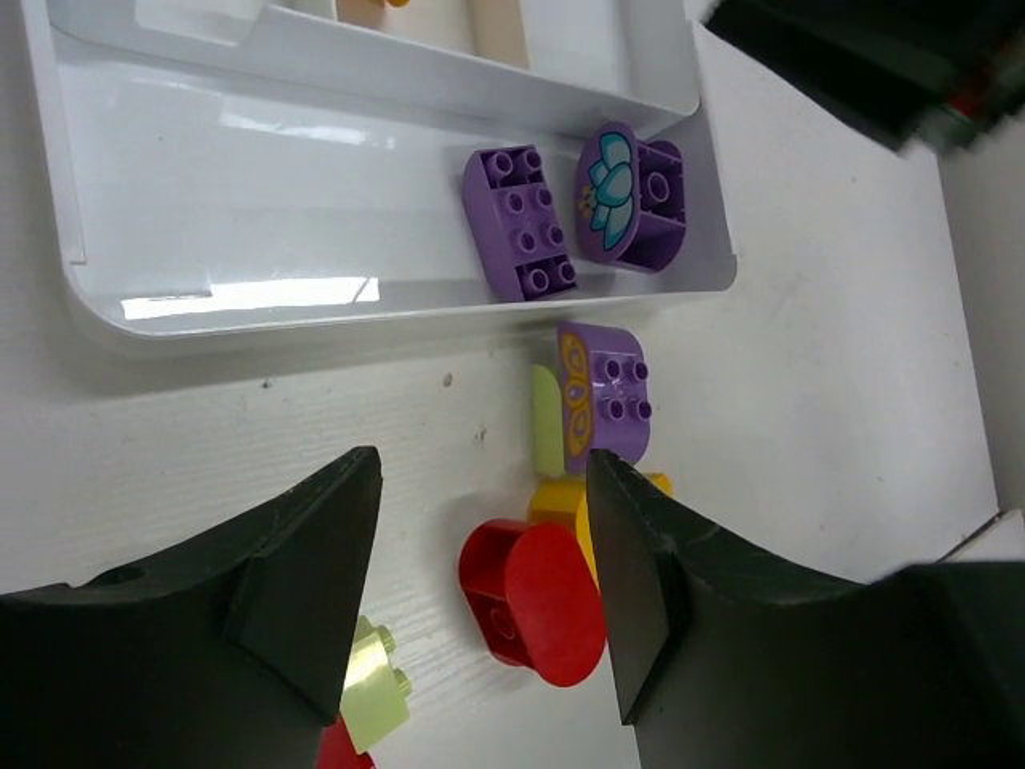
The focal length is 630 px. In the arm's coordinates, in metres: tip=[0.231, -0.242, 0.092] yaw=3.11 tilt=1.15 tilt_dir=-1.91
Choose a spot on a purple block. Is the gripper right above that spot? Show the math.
Purple block: at (602, 369)
Spot straight below the gripper: (355, 475)
Gap right in the image ≈ 0.084 m
Gap up in the image ≈ 0.042 m
Image right, in the arm's axes = (cos(yaw), sin(yaw)) = (cos(3.11), sin(3.11)) = (-1.000, 0.032)
Image up, in the arm's axes = (-sin(yaw), cos(yaw)) = (-0.032, -1.000)
Move = gap right × image right + gap up × image up = 0.084 × (-1.000, 0.032) + 0.042 × (-0.032, -1.000) = (-0.085, -0.039) m
Target = tip + move = (0.231, -0.242) + (-0.085, -0.039) = (0.146, -0.281) m
Distance to move = √((-0.085)² + (-0.039)²) = 0.094 m
Lined up (within 0.02 m)? 0.094 ≥ 0.02, so no
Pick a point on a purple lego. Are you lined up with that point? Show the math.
Purple lego: at (506, 196)
Spot straight below the gripper: (355, 475)
Gap right in the image ≈ 0.047 m
Gap up in the image ≈ 0.109 m
Image right, in the arm's axes = (cos(yaw), sin(yaw)) = (cos(3.11), sin(3.11)) = (-1.000, 0.032)
Image up, in the arm's axes = (-sin(yaw), cos(yaw)) = (-0.032, -1.000)
Move = gap right × image right + gap up × image up = 0.047 × (-1.000, 0.032) + 0.109 × (-0.032, -1.000) = (-0.050, -0.107) m
Target = tip + move = (0.231, -0.242) + (-0.050, -0.107) = (0.181, -0.349) m
Distance to move = √((-0.050)² + (-0.107)²) = 0.118 m
Lined up (within 0.02 m)? 0.118 ≥ 0.02, so no
